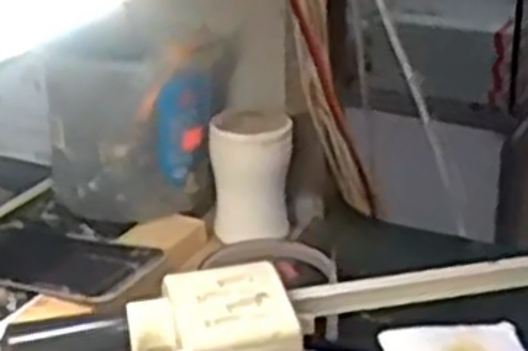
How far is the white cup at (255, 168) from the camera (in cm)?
68.5
